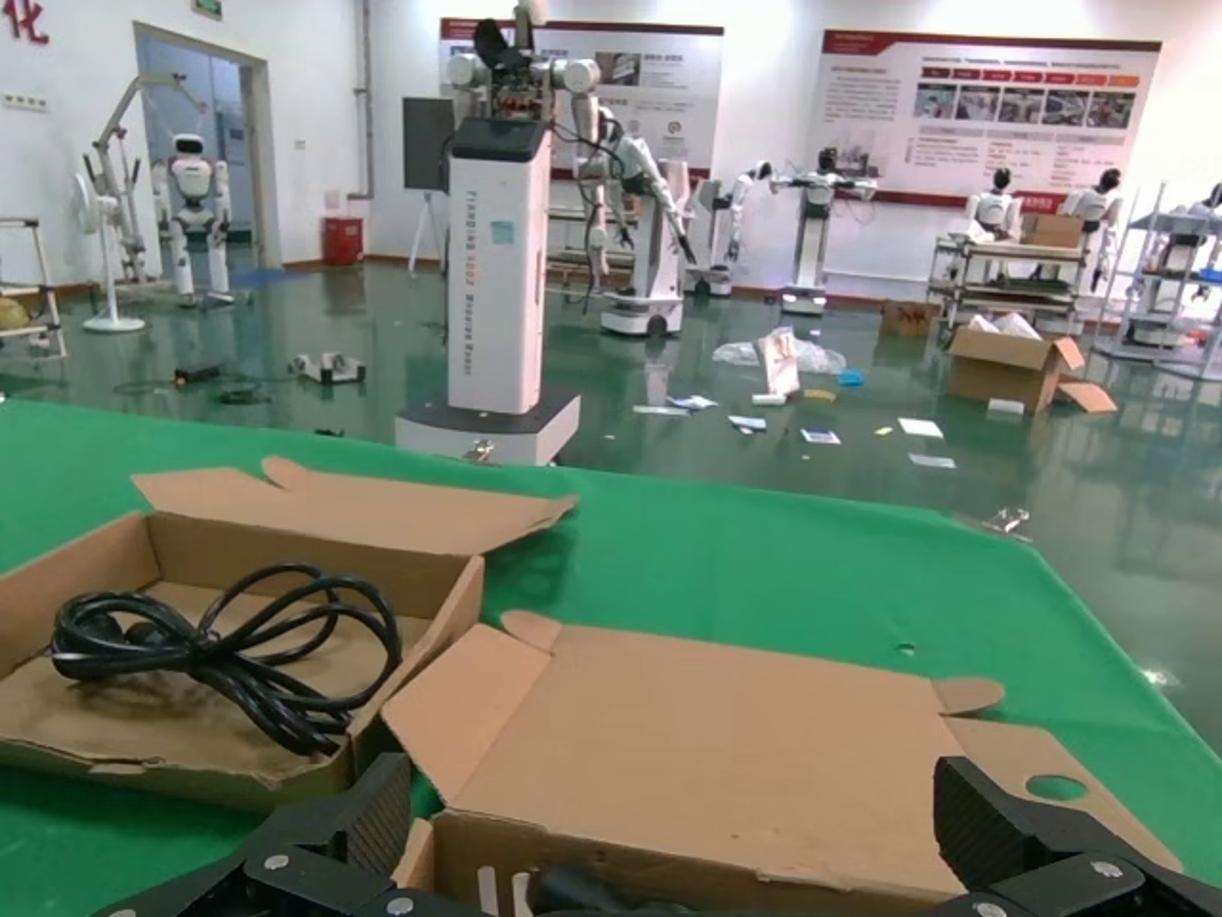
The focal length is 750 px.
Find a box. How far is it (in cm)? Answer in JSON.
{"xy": [163, 734], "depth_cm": 38.7}
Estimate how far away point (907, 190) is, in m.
6.00
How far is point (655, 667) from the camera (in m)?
0.46
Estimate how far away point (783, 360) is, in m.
4.43
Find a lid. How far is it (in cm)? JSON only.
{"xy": [346, 507], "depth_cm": 65.0}
